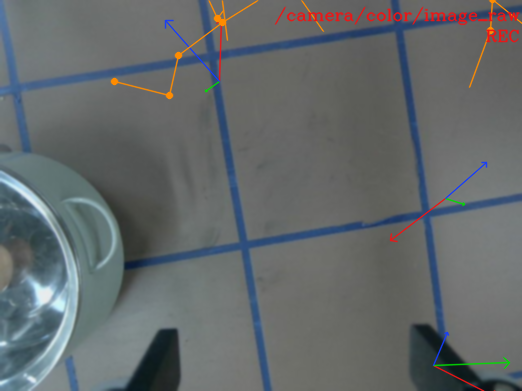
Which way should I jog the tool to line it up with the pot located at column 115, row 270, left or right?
left
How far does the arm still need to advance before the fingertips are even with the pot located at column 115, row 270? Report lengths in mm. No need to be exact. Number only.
256
